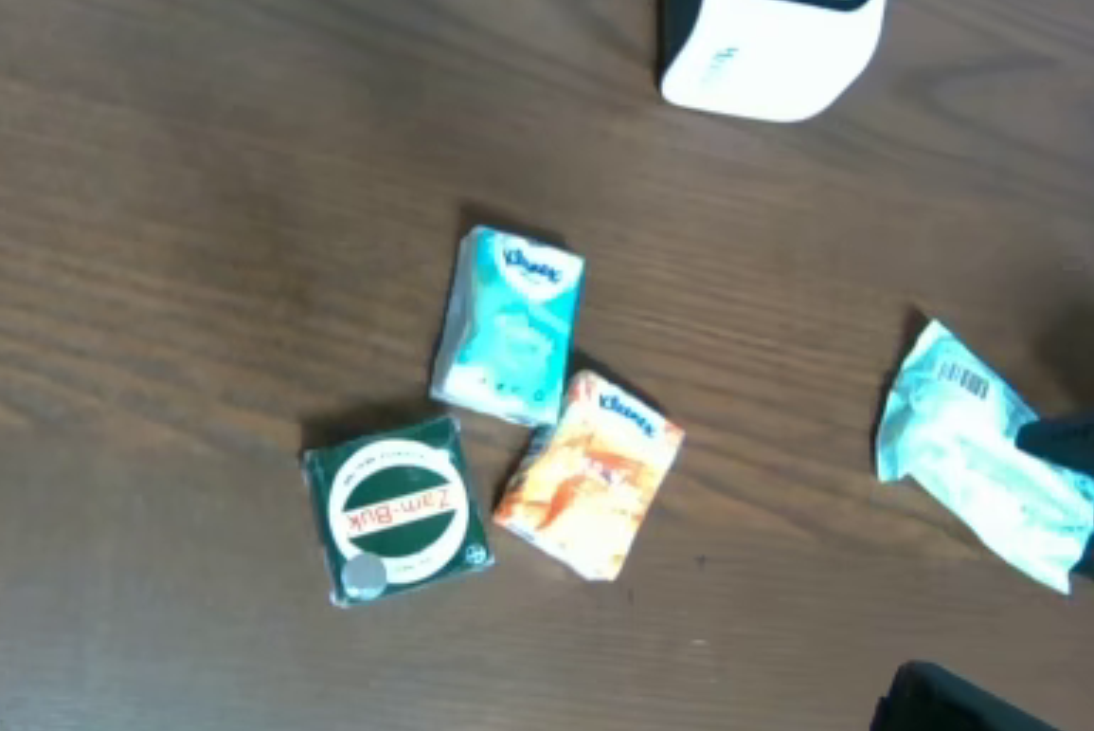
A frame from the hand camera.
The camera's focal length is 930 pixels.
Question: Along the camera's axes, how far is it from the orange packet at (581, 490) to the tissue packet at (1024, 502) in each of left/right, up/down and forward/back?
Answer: Right: 21.6 cm; down: 1.1 cm; forward: 5.3 cm.

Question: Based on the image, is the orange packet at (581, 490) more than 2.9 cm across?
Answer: Yes.

